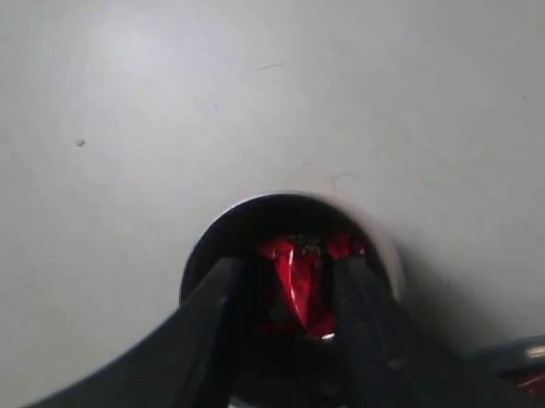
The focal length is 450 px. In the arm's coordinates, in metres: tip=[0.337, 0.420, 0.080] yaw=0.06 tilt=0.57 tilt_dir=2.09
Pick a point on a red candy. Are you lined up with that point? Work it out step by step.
Red candy: at (302, 281)
Where the gripper would land: (319, 277)
Gap right in the image ≈ -0.006 m
Gap up in the image ≈ -0.002 m
Image right, in the arm's axes = (cos(yaw), sin(yaw)) = (cos(0.06), sin(0.06)) = (0.998, 0.060)
Image up, in the arm's axes = (-sin(yaw), cos(yaw)) = (-0.060, 0.998)
Move = gap right × image right + gap up × image up = -0.006 × (0.998, 0.060) + (-0.002) × (-0.060, 0.998) = (-0.006, -0.002) m
Goal = tip + move = (0.337, 0.420) + (-0.006, -0.002) = (0.331, 0.418) m
Distance to move = √((-0.006)² + (-0.002)²) = 0.006 m
Lined up (within 0.02 m)? 0.006 < 0.02, so yes
